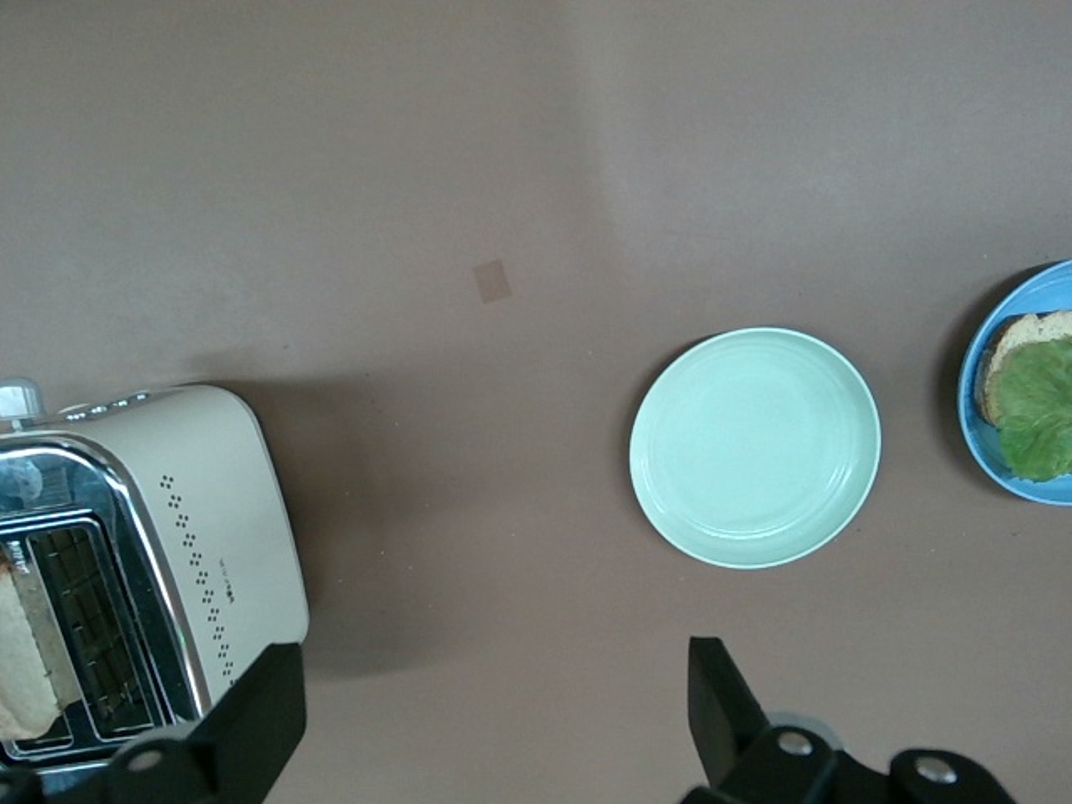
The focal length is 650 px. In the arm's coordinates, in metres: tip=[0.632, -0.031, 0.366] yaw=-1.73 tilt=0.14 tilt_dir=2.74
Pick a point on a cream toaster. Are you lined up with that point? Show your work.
Cream toaster: at (201, 536)
Where the gripper would land: (544, 382)
Offset right in the picture ≈ -0.221 m
Offset up in the picture ≈ -0.074 m
Picture right, in the arm's axes = (cos(yaw), sin(yaw)) = (cos(-1.73), sin(-1.73)) = (-0.159, -0.987)
Picture up, in the arm's axes = (-sin(yaw), cos(yaw)) = (0.987, -0.159)
Move = offset right × picture right + offset up × picture up = -0.221 × (-0.159, -0.987) + (-0.074) × (0.987, -0.159) = (-0.038, 0.230) m
New position = tip + move = (0.632, -0.031) + (-0.038, 0.230) = (0.594, 0.199) m
Distance to move = √((-0.038)² + 0.230²) = 0.233 m
Lined up (within 0.02 m)? 0.233 ≥ 0.02, so no
